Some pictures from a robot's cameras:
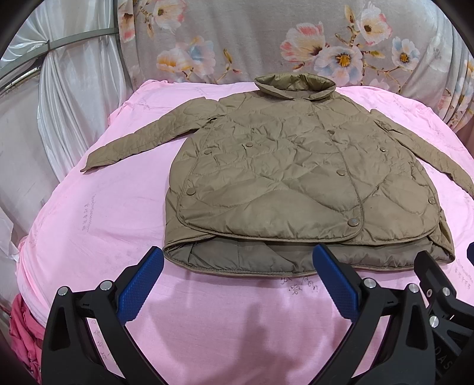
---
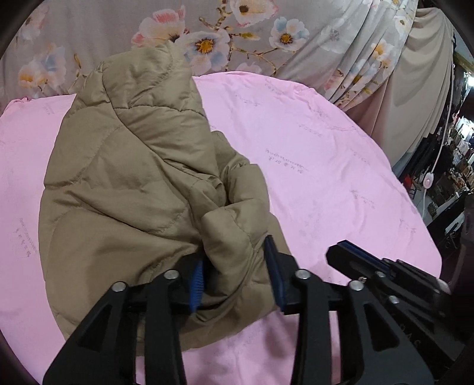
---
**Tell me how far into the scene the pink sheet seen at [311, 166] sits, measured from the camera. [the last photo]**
0.392 m

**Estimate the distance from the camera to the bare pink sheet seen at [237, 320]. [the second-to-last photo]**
0.143 m

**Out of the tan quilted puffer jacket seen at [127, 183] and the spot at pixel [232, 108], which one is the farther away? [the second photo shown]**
the spot at pixel [232, 108]

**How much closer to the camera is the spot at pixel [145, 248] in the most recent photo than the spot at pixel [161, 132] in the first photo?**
0.323 m

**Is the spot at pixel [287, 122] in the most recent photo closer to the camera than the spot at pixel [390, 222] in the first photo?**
nope

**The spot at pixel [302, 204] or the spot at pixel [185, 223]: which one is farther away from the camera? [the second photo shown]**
the spot at pixel [302, 204]

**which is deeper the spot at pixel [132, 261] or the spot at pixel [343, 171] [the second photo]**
the spot at pixel [343, 171]

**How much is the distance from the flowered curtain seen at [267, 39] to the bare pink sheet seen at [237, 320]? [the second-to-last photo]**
0.783 m

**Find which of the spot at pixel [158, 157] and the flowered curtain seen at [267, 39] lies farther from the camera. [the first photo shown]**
the flowered curtain seen at [267, 39]

